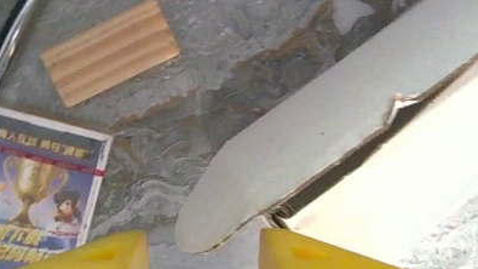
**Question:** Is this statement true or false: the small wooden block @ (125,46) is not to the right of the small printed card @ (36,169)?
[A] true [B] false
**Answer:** [B]

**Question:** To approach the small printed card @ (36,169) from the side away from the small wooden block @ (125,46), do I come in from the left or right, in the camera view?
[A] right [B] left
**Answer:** [B]

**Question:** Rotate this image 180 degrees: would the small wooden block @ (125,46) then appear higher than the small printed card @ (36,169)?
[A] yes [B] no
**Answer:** [B]

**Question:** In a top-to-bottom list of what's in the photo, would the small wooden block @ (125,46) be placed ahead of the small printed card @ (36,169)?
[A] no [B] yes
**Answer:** [B]

